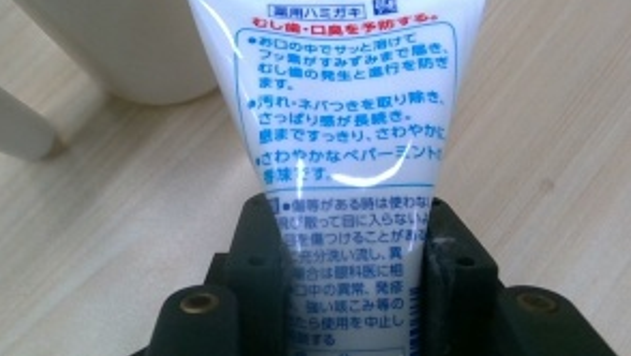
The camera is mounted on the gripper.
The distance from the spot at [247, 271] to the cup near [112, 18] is 0.080 meters.
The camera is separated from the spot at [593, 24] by 0.205 meters.
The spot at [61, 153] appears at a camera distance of 0.170 meters.
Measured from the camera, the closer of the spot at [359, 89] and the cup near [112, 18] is the spot at [359, 89].
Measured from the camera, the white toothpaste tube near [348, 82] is 0.086 meters away.
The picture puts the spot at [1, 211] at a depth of 0.164 meters.
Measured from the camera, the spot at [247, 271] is 0.075 meters away.
